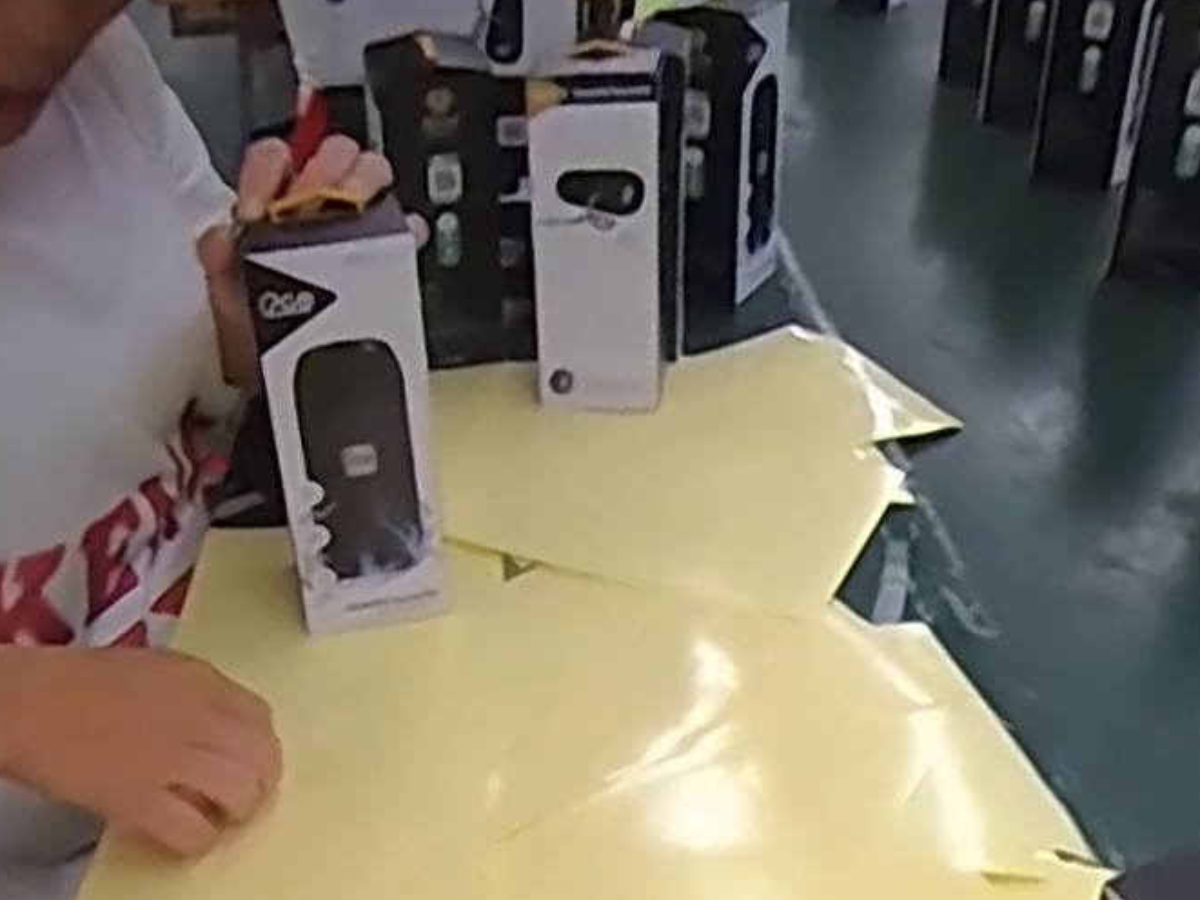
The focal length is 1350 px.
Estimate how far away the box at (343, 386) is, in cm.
63.2
